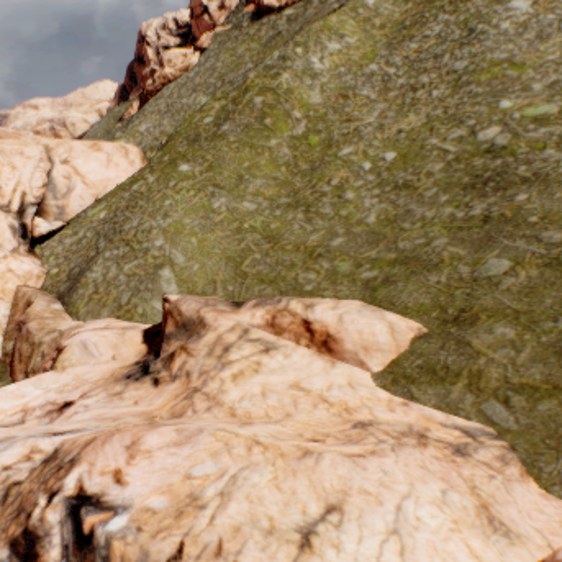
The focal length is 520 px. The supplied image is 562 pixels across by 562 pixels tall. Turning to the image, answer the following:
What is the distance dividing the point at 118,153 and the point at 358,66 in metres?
22.1

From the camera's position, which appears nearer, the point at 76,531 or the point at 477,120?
the point at 76,531

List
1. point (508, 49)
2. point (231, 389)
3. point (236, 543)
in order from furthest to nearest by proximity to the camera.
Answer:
point (508, 49)
point (231, 389)
point (236, 543)

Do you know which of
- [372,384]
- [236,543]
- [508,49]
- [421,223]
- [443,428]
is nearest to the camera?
[236,543]

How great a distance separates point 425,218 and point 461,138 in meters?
8.03

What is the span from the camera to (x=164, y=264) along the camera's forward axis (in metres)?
30.2

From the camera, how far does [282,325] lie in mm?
21395

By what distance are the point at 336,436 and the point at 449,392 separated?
17.9 ft

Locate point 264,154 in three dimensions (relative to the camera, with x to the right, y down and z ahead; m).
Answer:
(-1.45, -9.23, 39.02)

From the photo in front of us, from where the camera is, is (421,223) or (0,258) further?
(0,258)

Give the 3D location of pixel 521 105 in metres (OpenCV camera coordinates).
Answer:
(13.62, -10.15, 33.41)

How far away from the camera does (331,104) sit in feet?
139

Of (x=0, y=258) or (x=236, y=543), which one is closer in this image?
(x=236, y=543)

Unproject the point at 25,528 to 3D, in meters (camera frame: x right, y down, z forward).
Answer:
(-5.31, 5.15, 10.08)

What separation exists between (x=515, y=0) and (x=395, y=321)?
35.7m

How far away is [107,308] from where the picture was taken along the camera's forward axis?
28.5 metres

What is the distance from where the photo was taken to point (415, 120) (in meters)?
37.7

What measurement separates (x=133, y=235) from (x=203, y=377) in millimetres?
17553

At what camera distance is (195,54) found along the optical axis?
76.1 meters

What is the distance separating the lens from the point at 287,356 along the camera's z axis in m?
20.3

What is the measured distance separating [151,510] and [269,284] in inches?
747

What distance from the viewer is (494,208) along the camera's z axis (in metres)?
26.2

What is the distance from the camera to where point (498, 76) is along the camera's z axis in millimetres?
37340
